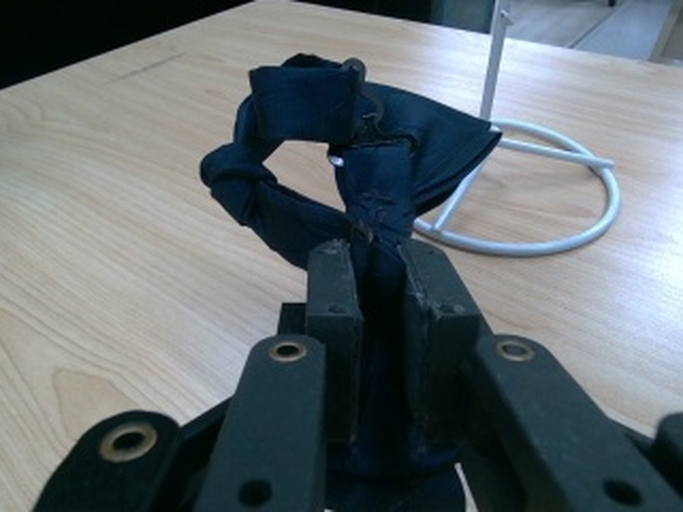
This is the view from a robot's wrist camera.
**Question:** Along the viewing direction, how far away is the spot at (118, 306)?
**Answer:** ~0.210 m

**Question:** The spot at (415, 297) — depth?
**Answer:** ~0.082 m

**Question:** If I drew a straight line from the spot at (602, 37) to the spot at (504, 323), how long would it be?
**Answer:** ~2.612 m

